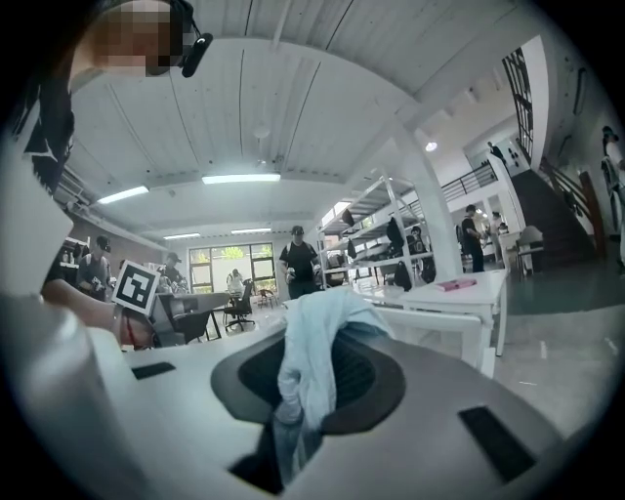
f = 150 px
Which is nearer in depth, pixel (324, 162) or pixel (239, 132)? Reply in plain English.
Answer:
Pretty sure it's pixel (239, 132).
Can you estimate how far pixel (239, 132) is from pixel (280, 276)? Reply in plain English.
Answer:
Roughly 4.75 metres in a straight line.
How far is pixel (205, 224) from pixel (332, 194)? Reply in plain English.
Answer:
It comes to 3.50 metres.
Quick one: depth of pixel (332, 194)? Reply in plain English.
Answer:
Roughly 3.50 metres.
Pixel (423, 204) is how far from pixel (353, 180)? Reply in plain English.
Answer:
1.61 metres
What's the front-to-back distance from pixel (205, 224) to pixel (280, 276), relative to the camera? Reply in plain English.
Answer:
It's 2.04 metres deeper.
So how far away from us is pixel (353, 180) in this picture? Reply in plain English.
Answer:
Pixel (353, 180) sits about 2.66 metres away.
